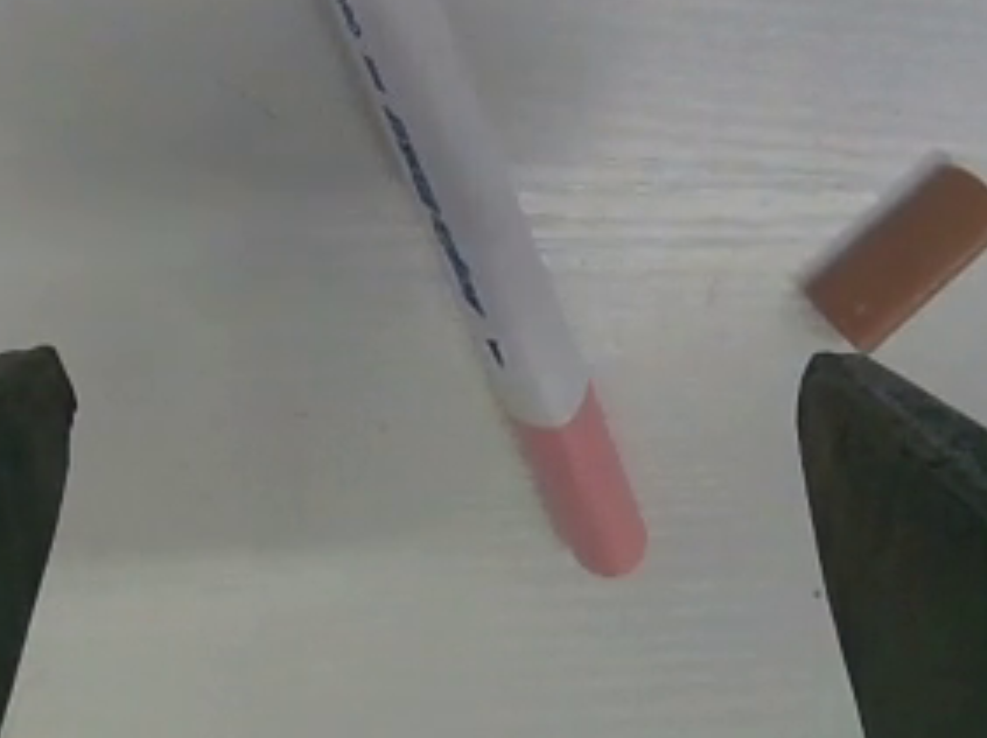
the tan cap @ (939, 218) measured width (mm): 14
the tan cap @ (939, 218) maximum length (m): 0.030
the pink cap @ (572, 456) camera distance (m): 0.201
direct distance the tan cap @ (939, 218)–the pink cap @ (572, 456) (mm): 64
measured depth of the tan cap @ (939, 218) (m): 0.200
